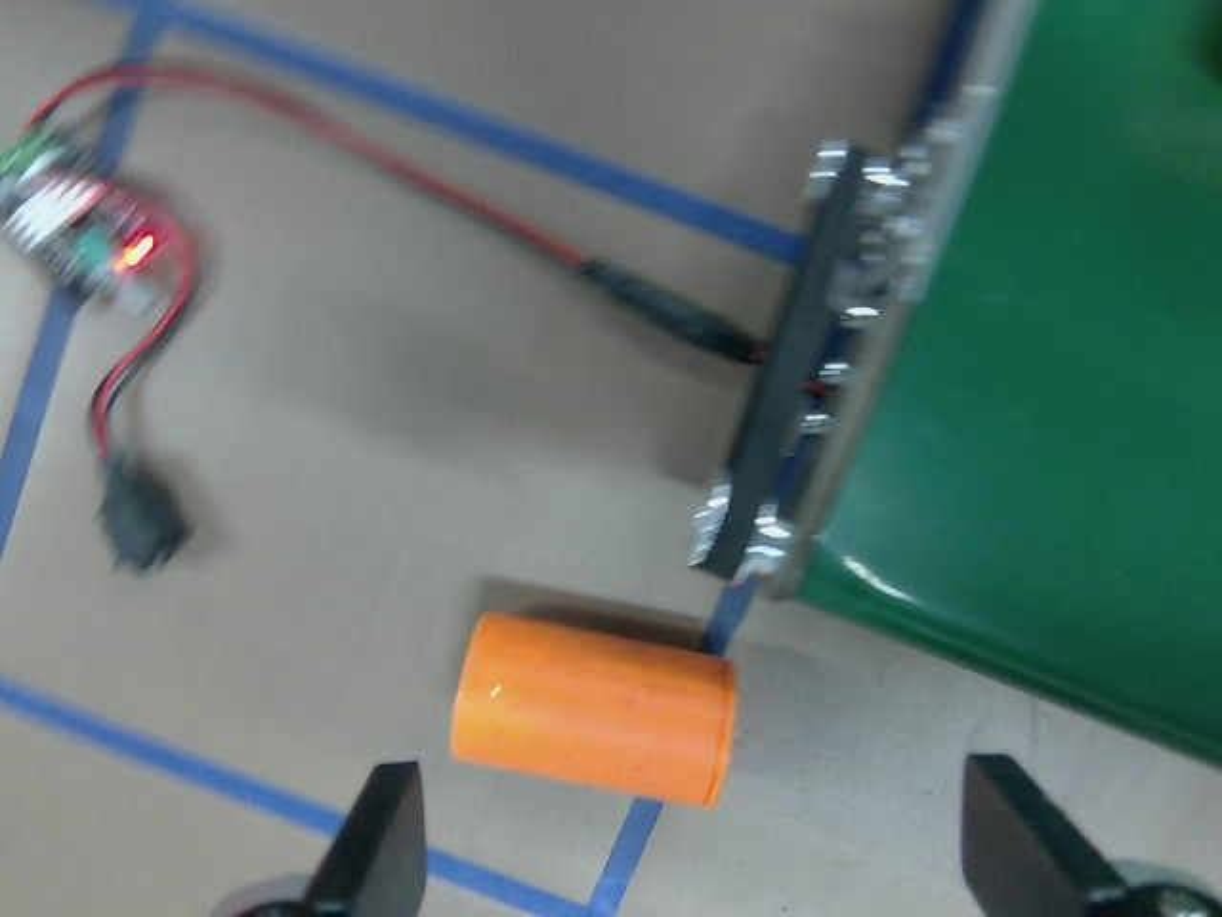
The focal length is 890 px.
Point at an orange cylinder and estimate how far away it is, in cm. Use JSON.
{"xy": [558, 702], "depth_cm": 25.7}
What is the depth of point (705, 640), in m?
0.30
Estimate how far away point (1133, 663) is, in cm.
21.8
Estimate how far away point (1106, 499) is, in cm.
21.1
